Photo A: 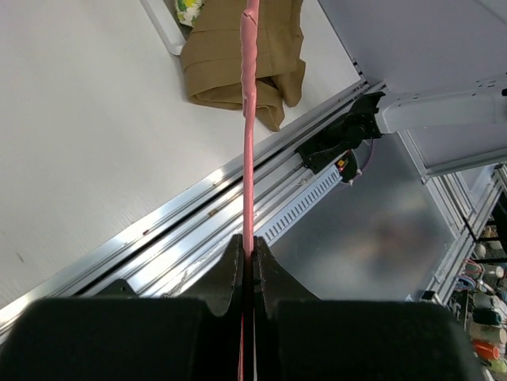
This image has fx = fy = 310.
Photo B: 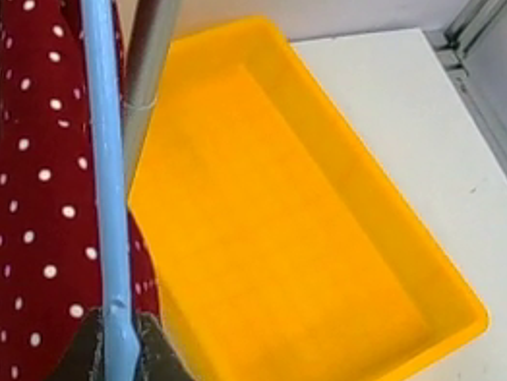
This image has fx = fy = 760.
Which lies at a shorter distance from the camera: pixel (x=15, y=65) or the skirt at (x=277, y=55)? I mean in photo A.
pixel (x=15, y=65)
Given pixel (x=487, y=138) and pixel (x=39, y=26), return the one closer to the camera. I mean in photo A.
pixel (x=39, y=26)
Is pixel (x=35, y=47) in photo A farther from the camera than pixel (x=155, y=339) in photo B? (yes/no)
yes
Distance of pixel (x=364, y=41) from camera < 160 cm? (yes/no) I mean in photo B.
yes
